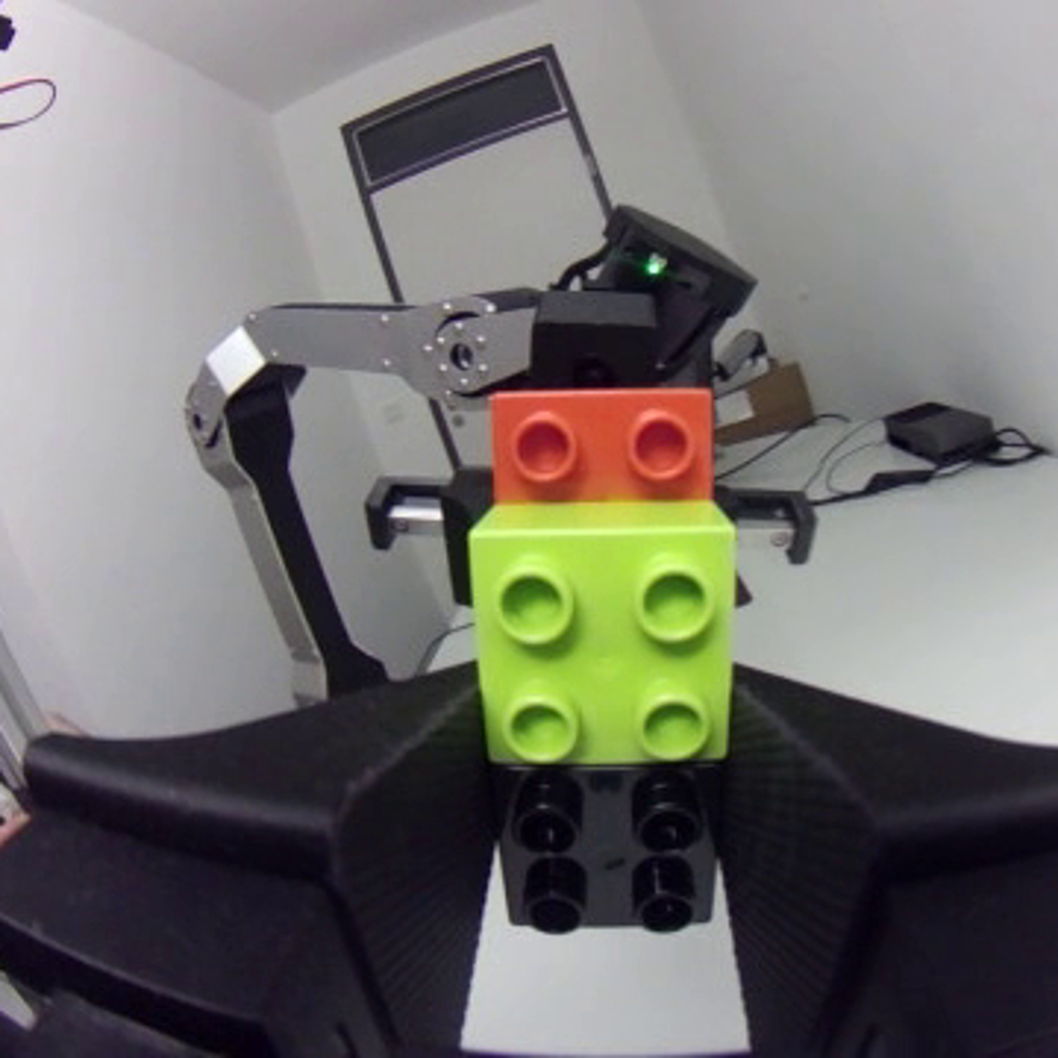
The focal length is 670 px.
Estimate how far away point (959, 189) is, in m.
0.88
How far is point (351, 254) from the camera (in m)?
2.66
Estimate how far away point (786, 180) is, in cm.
165.5
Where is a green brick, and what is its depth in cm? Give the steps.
Location: (601, 574)
Opposite edges: (478, 634), (731, 630)
Apparent span = sqrt((731 - 478)^2 + (634 - 630)^2) = 253 px
Real span ≈ 3.3 cm
Distance = focal length * real span / apparent span = 670 * 3.3 / 253 = 8.7 cm
